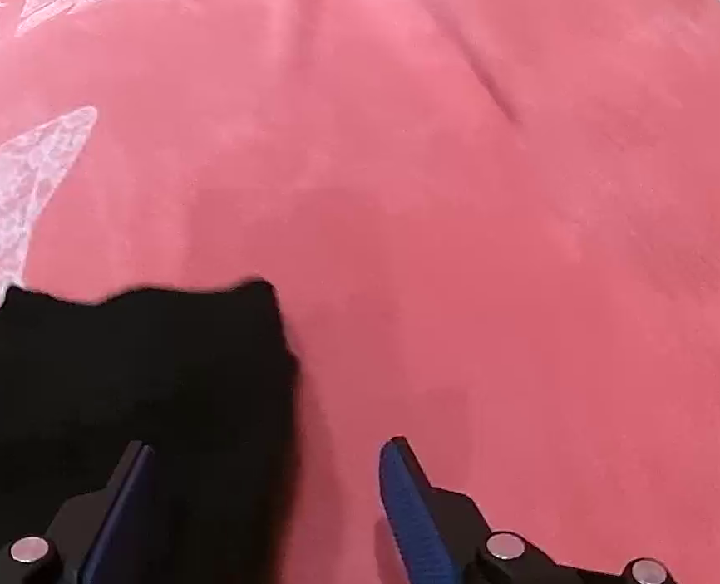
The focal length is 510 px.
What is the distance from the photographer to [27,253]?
22.6 centimetres

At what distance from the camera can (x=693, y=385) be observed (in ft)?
0.544

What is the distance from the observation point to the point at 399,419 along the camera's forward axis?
0.173m

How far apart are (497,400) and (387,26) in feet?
0.912

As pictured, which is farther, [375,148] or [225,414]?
[375,148]

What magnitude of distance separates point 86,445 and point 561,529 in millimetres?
166

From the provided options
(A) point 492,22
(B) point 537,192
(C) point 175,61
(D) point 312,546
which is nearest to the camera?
(D) point 312,546

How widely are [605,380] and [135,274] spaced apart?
20.4 cm

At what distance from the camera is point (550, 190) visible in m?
0.233

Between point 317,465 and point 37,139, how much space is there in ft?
0.951

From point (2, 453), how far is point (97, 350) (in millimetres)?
56

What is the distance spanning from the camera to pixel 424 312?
0.199 metres

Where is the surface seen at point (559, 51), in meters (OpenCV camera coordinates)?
(0.117, -0.132, 0.247)

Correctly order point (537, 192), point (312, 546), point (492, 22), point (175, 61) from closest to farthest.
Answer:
point (312, 546) → point (537, 192) → point (492, 22) → point (175, 61)

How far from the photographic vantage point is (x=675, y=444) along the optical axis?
0.520 feet

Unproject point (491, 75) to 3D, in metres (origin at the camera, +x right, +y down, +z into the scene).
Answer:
(0.080, -0.124, 0.270)

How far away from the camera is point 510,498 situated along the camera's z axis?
0.515 ft

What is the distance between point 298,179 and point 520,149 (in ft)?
0.380

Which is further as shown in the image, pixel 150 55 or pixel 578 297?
pixel 150 55

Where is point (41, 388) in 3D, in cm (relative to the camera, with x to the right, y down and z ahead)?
(-11.9, 3.6, 16.4)

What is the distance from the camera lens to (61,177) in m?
0.260

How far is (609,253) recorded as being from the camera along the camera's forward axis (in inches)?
8.14

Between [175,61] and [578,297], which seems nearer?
[578,297]
